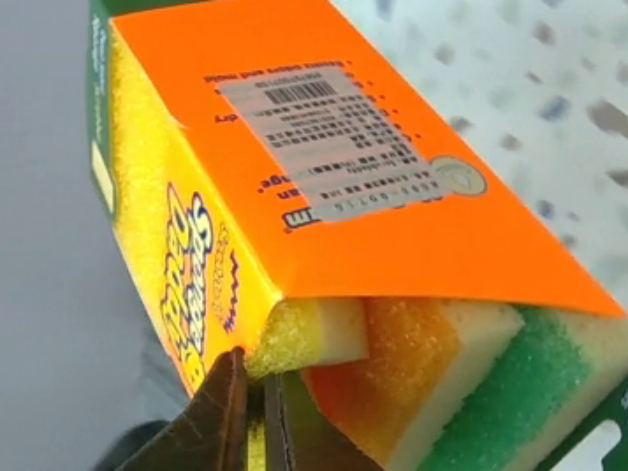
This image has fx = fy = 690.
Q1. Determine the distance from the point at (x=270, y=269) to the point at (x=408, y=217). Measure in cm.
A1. approximately 3.1cm

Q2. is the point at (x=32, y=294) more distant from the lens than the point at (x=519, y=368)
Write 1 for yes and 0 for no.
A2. 1

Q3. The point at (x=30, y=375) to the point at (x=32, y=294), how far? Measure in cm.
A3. approximately 8.5cm

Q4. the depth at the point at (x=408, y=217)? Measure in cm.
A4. approximately 13.7cm

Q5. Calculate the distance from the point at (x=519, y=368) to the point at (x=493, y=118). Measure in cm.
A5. approximately 27.7cm

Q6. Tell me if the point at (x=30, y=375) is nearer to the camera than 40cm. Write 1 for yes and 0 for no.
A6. 0

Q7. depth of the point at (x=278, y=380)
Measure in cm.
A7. approximately 12.3cm

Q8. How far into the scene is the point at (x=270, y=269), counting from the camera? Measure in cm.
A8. approximately 12.2cm

